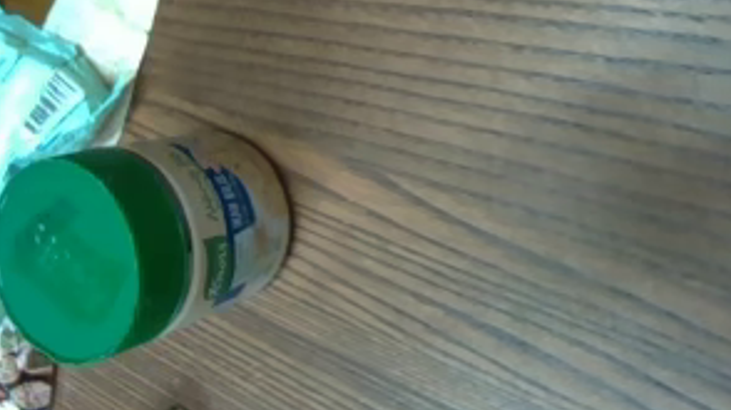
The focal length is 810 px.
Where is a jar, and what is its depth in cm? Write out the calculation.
Pixel: (140, 227)
Edges: (118, 151), (164, 334)
Apparent span = sqrt((164 - 118)^2 + (334 - 151)^2) = 189 px
True span: about 5.9 cm
Distance = focal length * true span / apparent span = 810 * 5.9 / 189 = 25.3 cm
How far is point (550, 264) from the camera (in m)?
0.264
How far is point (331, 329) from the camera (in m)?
0.304
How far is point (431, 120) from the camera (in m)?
0.281
